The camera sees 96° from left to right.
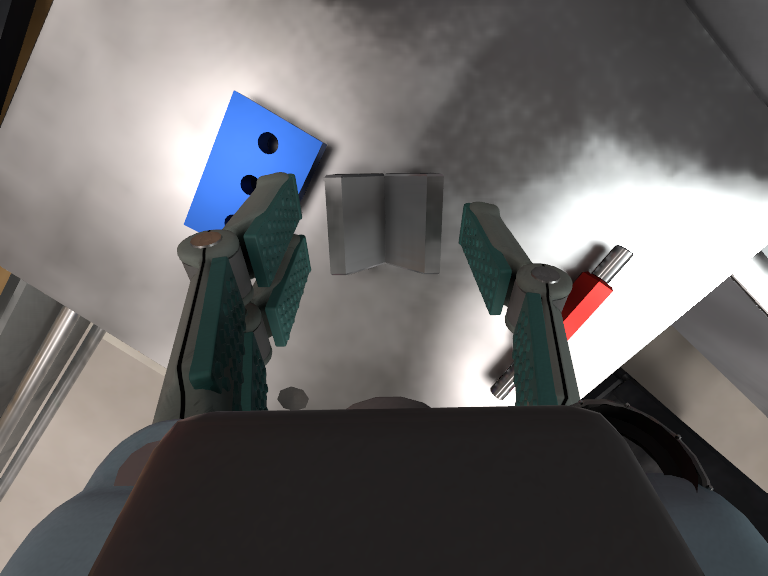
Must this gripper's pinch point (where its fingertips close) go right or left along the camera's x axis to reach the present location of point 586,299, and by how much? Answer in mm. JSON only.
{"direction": "right", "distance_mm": 109}

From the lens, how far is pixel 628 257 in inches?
7.21

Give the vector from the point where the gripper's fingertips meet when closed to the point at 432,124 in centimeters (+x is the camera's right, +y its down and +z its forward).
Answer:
(2.5, -6.6, 4.3)

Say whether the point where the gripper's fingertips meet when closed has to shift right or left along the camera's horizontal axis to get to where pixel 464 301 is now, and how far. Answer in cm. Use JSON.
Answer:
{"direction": "right", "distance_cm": 4.8}

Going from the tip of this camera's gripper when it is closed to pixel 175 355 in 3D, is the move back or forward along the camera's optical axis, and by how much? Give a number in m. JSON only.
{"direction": "back", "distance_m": 0.067}

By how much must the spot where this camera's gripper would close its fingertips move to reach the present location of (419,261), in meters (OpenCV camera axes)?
(0.017, 0.005, 0.028)

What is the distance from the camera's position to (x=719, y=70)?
167mm

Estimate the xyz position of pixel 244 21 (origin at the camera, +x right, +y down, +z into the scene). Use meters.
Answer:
(-0.065, -0.124, 0.161)

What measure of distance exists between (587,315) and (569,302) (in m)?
0.011

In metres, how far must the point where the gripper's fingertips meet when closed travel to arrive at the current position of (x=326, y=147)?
0.078

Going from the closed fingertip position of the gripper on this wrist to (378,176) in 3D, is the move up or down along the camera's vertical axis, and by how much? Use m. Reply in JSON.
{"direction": "up", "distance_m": 0.035}

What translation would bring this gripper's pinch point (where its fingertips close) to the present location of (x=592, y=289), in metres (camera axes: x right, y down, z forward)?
(0.111, 0.017, 0.053)

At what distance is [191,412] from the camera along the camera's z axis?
0.185 feet

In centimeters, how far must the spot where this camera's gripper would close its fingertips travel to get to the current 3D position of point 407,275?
7.1

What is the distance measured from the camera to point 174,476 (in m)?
0.020

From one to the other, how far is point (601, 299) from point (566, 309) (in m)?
0.018

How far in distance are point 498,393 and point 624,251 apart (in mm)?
105

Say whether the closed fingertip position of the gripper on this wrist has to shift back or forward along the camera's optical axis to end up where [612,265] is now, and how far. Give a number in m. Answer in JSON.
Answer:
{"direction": "forward", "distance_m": 0.053}

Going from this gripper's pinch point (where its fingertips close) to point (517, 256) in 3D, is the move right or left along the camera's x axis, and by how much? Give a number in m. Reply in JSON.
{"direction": "right", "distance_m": 0.041}

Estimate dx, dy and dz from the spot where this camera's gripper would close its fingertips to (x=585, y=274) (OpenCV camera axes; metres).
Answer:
(0.110, 0.009, 0.058)
